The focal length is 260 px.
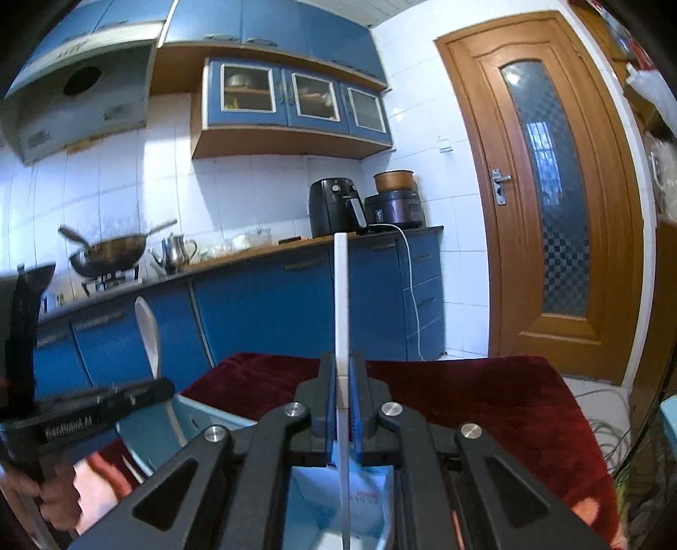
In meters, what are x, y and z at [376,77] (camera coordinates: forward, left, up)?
(1.155, -0.226, 1.313)

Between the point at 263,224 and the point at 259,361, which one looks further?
the point at 263,224

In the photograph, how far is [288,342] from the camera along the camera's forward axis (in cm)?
81.1

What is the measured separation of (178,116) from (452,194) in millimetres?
1486

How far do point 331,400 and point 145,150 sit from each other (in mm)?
1347

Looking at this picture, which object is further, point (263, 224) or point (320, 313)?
point (263, 224)

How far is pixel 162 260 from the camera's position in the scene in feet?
2.95

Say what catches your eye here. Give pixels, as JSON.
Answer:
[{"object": "white utensil", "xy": [342, 296]}]

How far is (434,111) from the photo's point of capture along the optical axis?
1.11 metres

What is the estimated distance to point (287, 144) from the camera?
112.9 cm

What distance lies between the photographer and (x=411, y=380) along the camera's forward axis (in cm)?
33.5

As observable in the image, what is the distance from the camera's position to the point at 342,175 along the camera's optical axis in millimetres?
1528

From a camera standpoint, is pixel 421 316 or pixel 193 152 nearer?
pixel 193 152

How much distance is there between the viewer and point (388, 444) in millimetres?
67

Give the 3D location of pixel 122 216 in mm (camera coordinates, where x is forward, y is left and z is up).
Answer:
(798, 940, 337)

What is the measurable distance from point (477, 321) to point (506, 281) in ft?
0.98

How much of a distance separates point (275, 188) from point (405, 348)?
1053 millimetres

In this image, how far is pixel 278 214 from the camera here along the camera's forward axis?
128.6cm
